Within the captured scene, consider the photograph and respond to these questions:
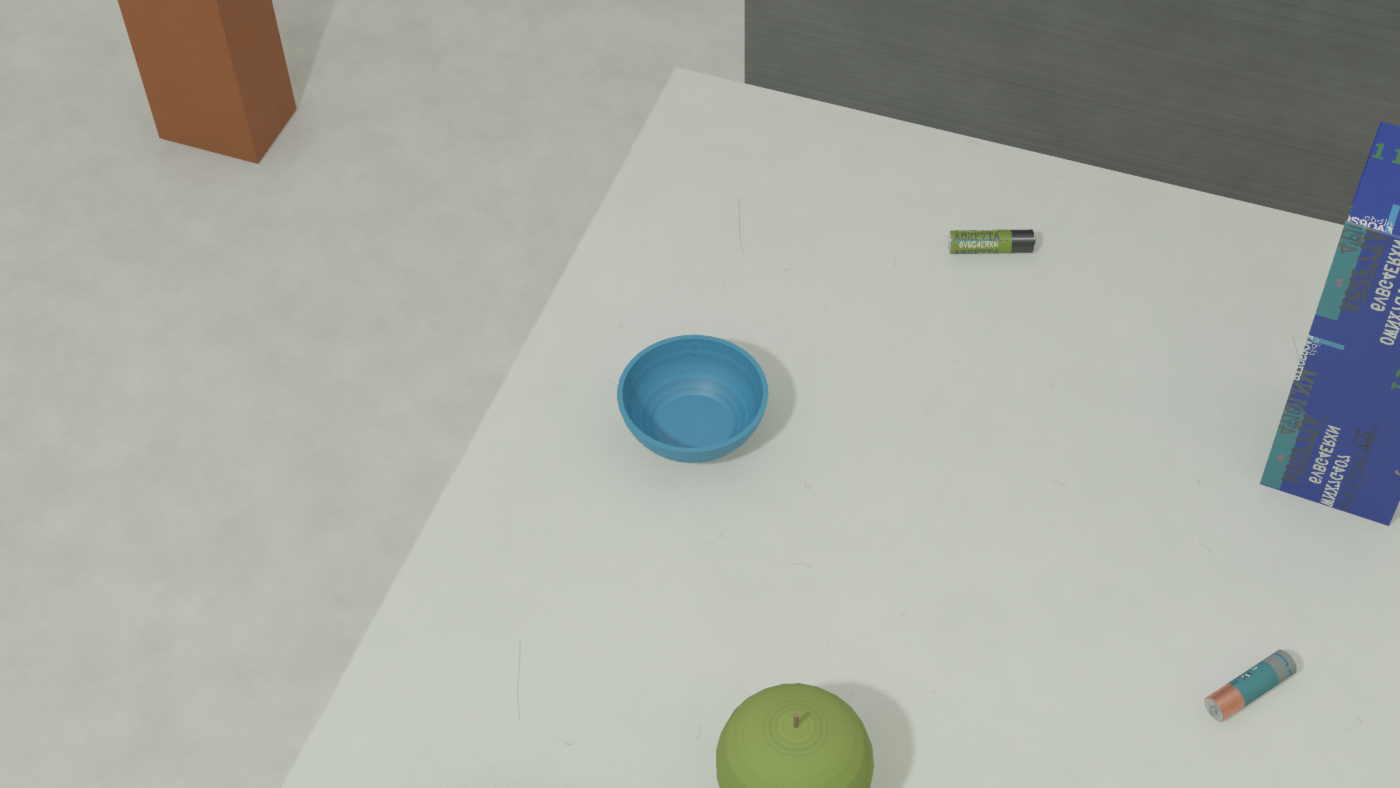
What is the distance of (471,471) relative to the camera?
3.752 ft

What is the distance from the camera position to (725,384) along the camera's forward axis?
1166 millimetres

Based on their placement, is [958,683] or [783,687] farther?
[958,683]

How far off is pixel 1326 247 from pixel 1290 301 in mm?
52

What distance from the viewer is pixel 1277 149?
1442 millimetres

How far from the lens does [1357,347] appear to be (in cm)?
102.3

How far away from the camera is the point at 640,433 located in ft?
3.664

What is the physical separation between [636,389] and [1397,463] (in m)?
0.409

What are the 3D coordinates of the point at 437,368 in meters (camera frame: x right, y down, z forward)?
(-0.282, -0.027, 2.207)

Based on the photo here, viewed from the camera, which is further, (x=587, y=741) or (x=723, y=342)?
(x=723, y=342)

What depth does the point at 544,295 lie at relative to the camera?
7.448 ft

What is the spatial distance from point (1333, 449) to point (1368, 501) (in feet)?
0.136

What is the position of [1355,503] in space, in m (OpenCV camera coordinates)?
(0.353, 0.059, 1.107)

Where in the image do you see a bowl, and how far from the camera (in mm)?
(692, 397), 1169 mm

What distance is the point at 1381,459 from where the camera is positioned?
1074 millimetres

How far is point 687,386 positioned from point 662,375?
1.6cm

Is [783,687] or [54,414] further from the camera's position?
[54,414]

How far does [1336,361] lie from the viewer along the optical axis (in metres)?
1.036
